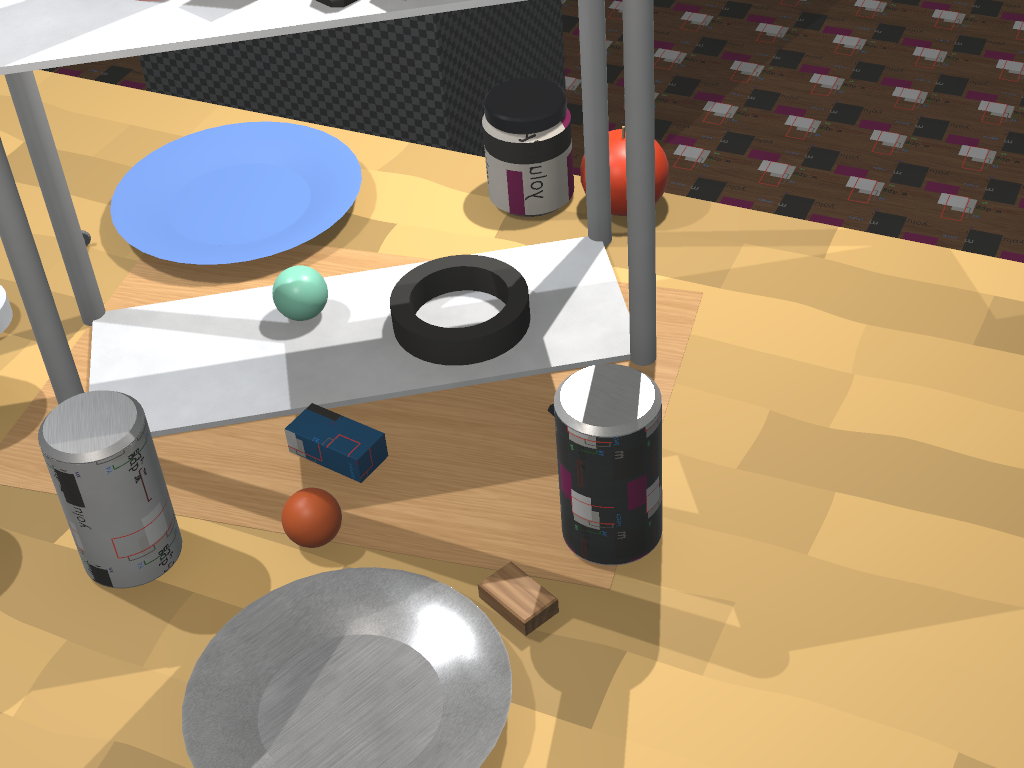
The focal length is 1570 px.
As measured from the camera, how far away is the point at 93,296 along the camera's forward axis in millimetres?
1224

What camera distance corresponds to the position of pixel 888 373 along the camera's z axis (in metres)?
1.136

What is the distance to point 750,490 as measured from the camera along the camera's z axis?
3.465 feet

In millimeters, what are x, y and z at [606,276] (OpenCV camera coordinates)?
(75, -85, 1235)

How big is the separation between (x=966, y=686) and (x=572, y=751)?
236 millimetres

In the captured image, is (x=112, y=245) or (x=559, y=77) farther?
(x=559, y=77)

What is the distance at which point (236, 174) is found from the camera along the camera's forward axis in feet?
4.541

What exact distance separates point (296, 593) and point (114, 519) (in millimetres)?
123

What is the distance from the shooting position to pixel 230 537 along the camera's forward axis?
105.6 centimetres

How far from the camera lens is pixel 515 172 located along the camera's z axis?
127.9cm

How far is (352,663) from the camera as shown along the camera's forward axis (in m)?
0.962

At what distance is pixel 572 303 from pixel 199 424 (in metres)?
0.299

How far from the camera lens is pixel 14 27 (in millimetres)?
969

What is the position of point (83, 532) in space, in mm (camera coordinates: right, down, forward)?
(-271, 94, 992)

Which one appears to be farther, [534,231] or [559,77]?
[559,77]

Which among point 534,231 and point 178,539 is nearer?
point 178,539

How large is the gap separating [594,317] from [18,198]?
1.425 ft

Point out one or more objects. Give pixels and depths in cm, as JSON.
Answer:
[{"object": "plate", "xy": [236, 193], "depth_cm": 136.1}, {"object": "ball", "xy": [311, 517], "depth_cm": 101.6}]
